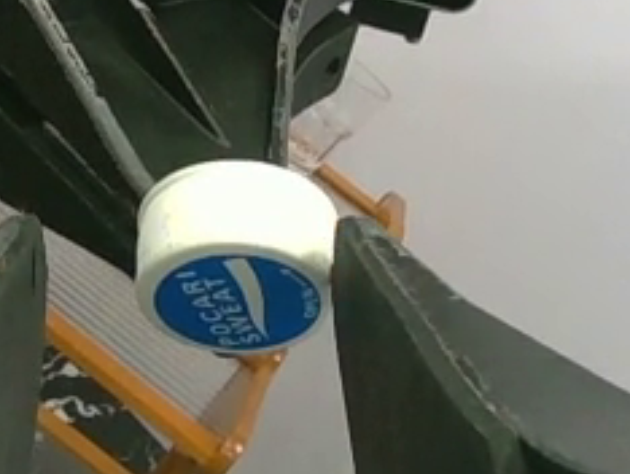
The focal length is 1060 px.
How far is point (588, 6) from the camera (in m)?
0.71
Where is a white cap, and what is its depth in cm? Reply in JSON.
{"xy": [232, 246], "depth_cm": 14.5}
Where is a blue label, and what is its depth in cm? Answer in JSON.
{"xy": [227, 302], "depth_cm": 15.3}
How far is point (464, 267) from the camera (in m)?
0.75
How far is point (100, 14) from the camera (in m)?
0.21
